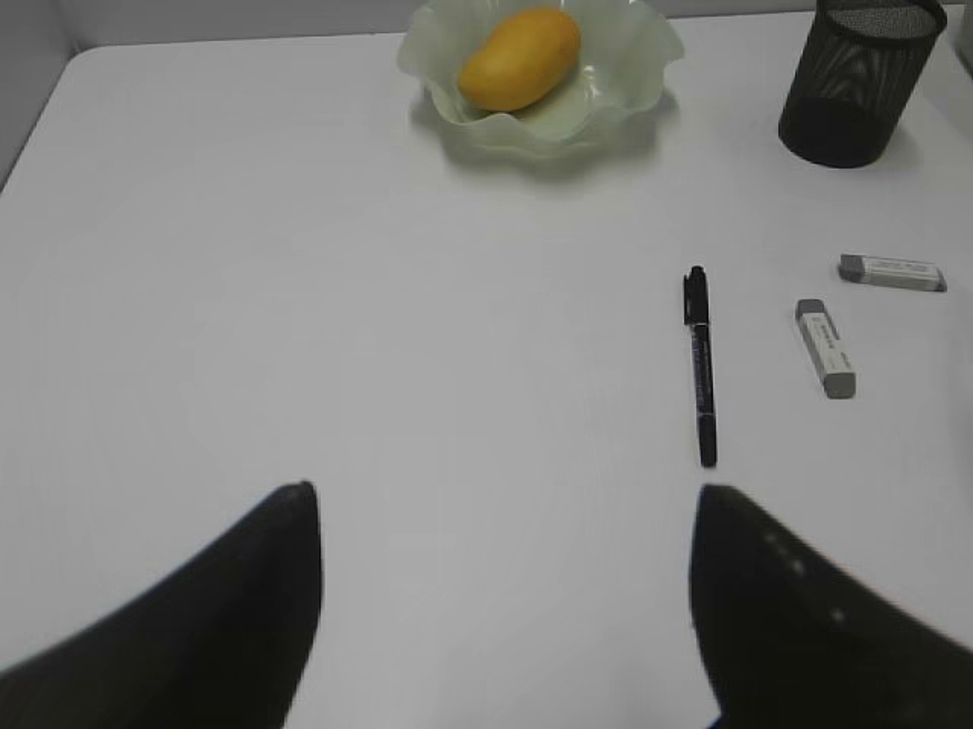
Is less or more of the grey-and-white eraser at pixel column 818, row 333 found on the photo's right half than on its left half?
More
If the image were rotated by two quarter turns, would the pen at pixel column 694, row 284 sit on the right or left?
Left
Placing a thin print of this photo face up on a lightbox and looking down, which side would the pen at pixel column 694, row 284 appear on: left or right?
Right
